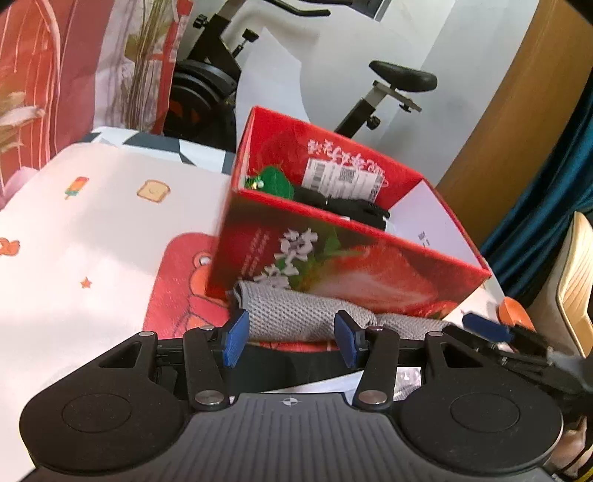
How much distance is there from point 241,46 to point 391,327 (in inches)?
35.33

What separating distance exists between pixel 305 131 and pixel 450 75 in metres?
0.863

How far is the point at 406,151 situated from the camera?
1.009 meters

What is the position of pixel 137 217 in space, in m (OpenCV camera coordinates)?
(-0.188, -0.040, 0.299)

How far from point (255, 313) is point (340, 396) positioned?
6.41 inches

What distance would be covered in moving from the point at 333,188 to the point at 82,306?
382 mm

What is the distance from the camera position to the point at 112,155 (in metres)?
0.358

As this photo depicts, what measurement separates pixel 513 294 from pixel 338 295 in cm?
75.7

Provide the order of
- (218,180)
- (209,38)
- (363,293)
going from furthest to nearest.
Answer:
(209,38) > (218,180) > (363,293)

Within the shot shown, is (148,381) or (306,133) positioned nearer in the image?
(148,381)

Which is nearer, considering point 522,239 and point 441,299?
point 441,299

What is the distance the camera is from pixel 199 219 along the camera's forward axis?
1.110 feet

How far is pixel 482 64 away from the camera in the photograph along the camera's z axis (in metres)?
0.600

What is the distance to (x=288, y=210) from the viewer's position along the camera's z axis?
7.75 inches

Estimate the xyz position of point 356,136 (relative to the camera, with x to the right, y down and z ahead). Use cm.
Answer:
(30.8, -54.3, 122.2)

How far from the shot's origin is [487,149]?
62.5 centimetres

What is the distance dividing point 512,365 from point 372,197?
0.356 m

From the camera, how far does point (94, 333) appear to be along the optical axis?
188 mm

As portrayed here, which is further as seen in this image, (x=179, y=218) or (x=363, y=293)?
(x=179, y=218)

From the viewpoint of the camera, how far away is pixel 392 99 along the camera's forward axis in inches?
42.56

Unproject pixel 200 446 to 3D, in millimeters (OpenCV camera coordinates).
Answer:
(-18, 39, 43)

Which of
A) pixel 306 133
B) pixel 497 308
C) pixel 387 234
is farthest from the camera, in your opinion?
pixel 497 308

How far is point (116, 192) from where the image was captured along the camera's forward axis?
0.310 metres
